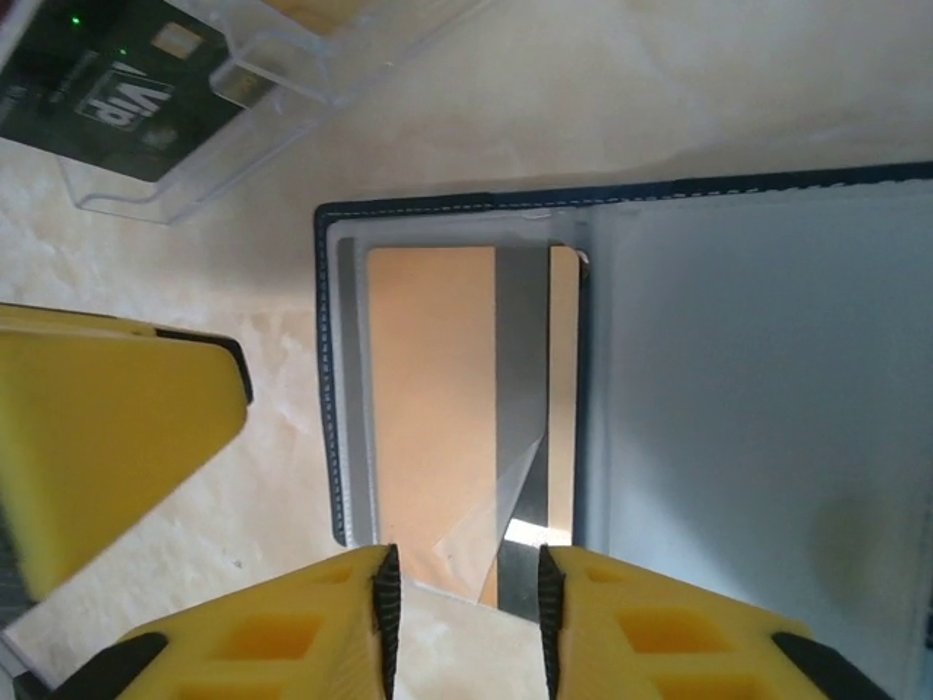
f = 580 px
Question for the scene: gripper goes 2 cm ahead in its facing direction — is the orange-gold credit card @ [438, 394] still beyond it? (yes/no)
yes

Left/right offset of the black card @ [131, 94] with respect to the end effector, in cm? Roughly is fine.
left 10 cm

How far ahead of the fingertips, in the direction they point, is the black card @ [131, 94], in cm? Roughly is fine.
11 cm

Need the vertical delta between the gripper's pointing axis and the black card @ [131, 94] in end-effector coordinates. (Unit: cm) Roughly is fine.
up 7 cm

